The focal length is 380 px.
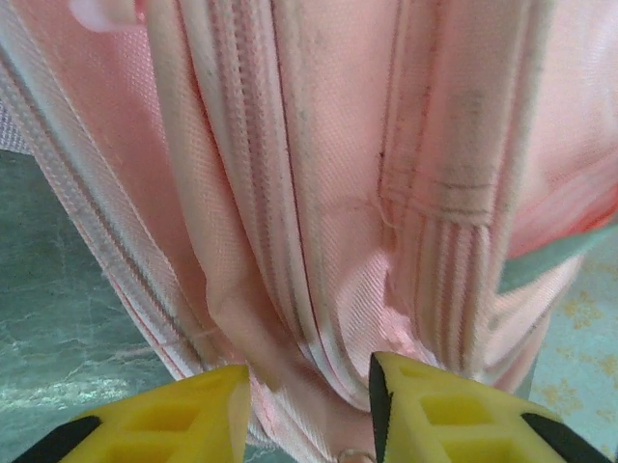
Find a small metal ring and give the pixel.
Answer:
[355,454]

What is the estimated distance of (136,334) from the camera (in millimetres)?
143

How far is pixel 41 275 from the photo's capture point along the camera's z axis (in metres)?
0.12

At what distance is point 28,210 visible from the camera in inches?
4.50

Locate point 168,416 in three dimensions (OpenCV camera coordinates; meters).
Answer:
(-0.024, 0.033, 0.068)

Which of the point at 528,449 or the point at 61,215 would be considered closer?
the point at 528,449

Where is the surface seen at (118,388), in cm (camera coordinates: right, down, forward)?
(-7.0, 5.8, 14.1)

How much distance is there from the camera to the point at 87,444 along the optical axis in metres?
0.06

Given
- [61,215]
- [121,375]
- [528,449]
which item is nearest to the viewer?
[528,449]

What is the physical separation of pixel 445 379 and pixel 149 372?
119mm

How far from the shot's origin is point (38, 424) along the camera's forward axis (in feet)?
0.41

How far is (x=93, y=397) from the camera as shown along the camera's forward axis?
135mm

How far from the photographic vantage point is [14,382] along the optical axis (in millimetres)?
119

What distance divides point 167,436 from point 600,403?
2.339 feet

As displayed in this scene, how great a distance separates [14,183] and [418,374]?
0.12 m

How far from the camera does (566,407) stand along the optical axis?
1.909ft

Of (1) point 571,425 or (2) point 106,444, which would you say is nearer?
(2) point 106,444

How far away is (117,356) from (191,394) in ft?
0.28
